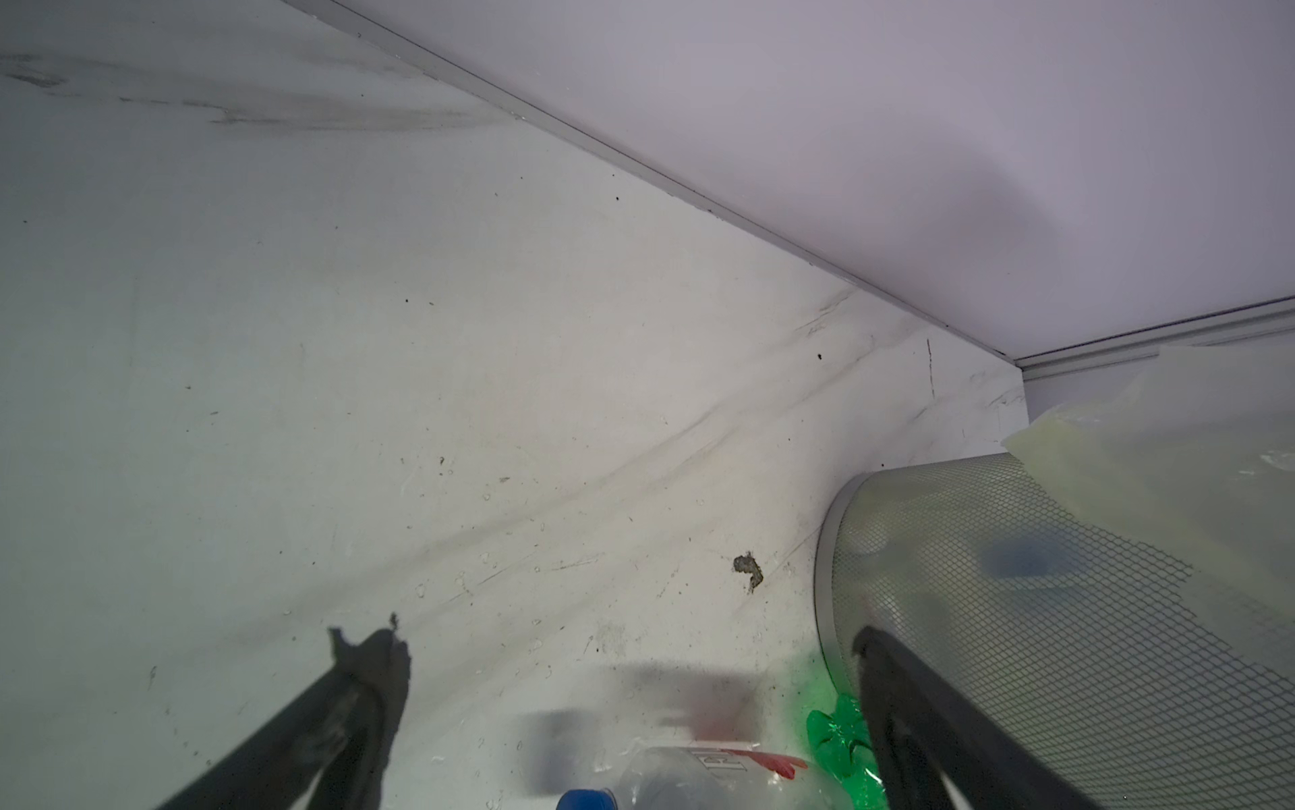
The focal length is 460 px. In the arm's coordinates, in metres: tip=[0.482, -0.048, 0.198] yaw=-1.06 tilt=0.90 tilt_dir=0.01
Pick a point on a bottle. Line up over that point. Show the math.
Bottle: pixel (672, 777)
Spot straight below the gripper: (465, 588)
Offset right in the image ≈ 0.129 m
Offset up in the image ≈ -0.104 m
Image right, in the arm's axes = (cos(yaw), sin(yaw)) = (cos(-1.06), sin(-1.06)) = (0.489, -0.872)
Image up, in the arm's axes = (-sin(yaw), cos(yaw)) = (0.872, 0.489)
Move = offset right * image right + offset up * image up = 0.129 * (0.489, -0.872) + (-0.104) * (0.872, 0.489) = (-0.028, -0.163) m
Goal = tip + move = (0.482, -0.048) + (-0.028, -0.163) = (0.454, -0.211) m
Length of the move = sqrt((-0.028)^2 + (-0.163)^2) = 0.165 m
Lined up already (within 0.02 m)? 0.165 >= 0.02, so no
